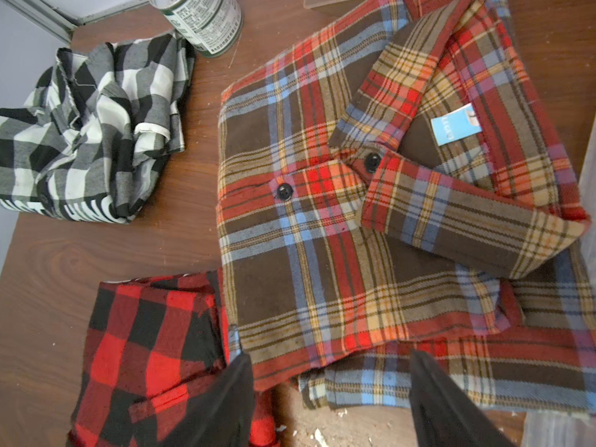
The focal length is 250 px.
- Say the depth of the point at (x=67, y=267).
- ~369mm.
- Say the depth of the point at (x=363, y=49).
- ~220mm.
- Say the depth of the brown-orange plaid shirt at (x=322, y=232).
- ~200mm.
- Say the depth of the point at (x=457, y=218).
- ~159mm.
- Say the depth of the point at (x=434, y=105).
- ~192mm.
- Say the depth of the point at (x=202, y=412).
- ~66mm.
